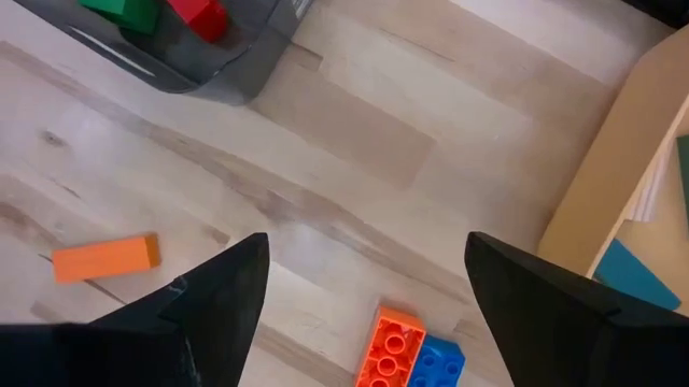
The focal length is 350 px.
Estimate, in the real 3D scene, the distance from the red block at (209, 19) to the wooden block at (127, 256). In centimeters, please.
Approx. 17 cm.
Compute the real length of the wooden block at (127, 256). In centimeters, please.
Approx. 7 cm.
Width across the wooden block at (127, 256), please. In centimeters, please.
Approx. 2 cm.
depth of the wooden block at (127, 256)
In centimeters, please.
Approx. 25 cm.
